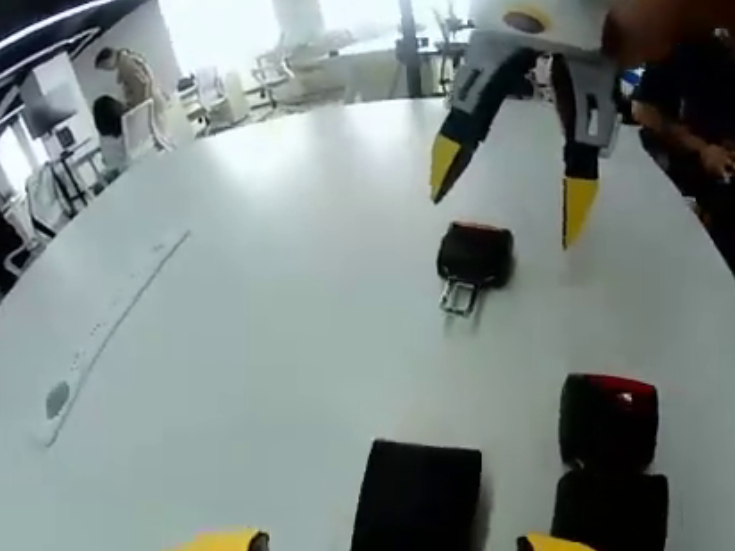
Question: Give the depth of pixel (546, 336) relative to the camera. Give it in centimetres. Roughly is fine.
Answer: 21 cm

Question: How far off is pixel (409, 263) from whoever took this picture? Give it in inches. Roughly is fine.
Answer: 11 in

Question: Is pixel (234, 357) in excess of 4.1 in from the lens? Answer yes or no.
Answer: yes

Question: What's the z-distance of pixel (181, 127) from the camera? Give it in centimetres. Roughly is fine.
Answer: 292 cm

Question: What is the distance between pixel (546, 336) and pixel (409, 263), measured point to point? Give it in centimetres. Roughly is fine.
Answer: 12 cm

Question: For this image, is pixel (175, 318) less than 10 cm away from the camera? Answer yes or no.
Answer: no

